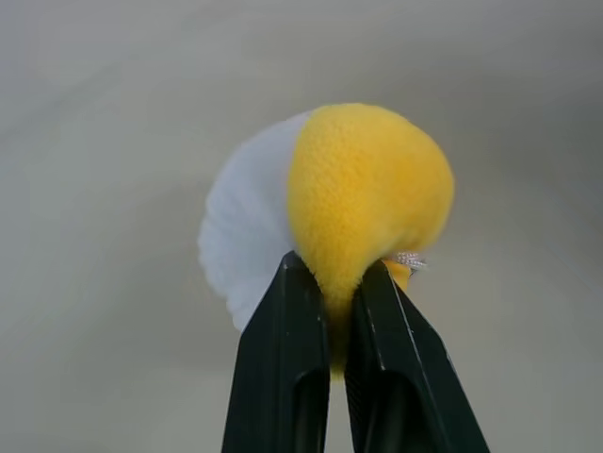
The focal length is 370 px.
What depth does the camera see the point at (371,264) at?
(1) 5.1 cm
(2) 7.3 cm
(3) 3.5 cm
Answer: 2
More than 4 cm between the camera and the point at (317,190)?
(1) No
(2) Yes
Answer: 2
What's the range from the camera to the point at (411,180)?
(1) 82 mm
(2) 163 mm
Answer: 1
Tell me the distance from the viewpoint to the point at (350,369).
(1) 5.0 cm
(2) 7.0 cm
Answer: 2
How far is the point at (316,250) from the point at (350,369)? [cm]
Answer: 2.3 cm.
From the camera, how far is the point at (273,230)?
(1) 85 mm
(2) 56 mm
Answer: 1
